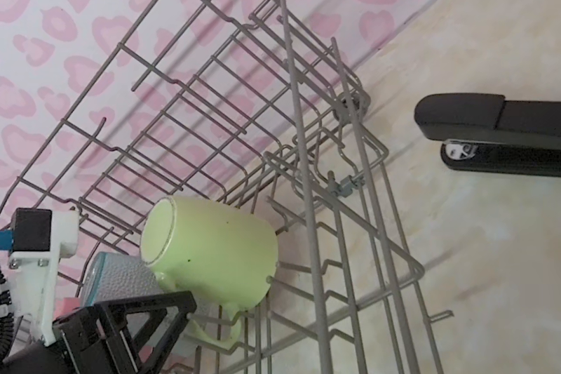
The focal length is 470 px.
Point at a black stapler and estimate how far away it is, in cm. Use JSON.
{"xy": [502, 136], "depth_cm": 31.7}
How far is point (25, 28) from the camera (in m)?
0.60
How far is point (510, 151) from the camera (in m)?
0.34
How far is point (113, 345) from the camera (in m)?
0.32
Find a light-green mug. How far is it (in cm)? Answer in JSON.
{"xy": [207, 244], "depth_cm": 39.5}
